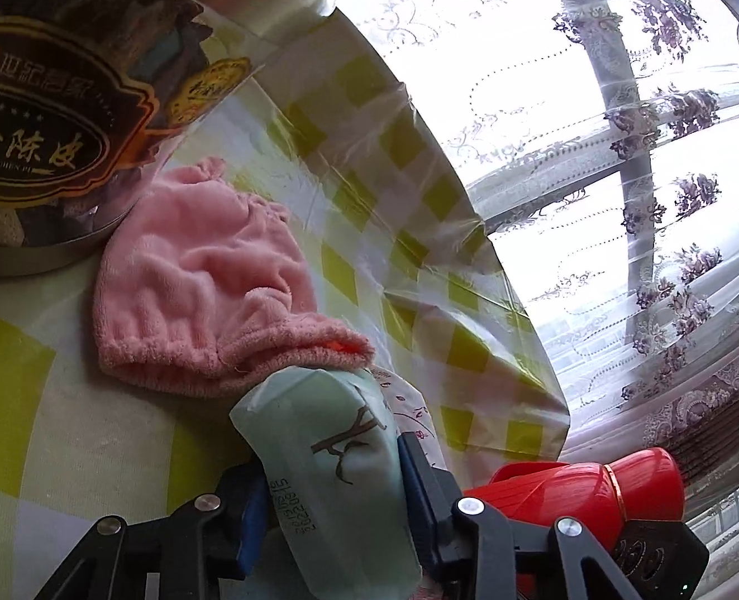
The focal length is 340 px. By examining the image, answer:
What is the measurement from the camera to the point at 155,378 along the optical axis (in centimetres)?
11.0

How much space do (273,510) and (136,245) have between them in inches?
4.67

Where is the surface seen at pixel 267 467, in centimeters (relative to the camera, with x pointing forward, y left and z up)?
(8.8, 2.9, -4.8)

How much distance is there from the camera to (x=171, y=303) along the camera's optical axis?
0.404 feet

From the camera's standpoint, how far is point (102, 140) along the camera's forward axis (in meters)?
0.064

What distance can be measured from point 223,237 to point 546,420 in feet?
1.543

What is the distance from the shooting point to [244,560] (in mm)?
58

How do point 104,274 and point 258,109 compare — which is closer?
point 104,274

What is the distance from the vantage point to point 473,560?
0.055 metres

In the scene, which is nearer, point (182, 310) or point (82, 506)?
point (82, 506)

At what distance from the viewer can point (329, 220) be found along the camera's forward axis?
0.365m

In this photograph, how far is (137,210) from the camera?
0.418ft

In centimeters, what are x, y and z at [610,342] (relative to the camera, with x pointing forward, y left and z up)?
(78.3, -67.3, -9.0)

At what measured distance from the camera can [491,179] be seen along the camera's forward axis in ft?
1.739

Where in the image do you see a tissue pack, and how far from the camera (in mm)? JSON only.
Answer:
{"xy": [327, 465], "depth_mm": 90}

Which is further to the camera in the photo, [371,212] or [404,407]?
[371,212]

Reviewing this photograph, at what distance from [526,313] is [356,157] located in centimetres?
38.3

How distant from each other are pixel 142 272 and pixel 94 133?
0.233 feet
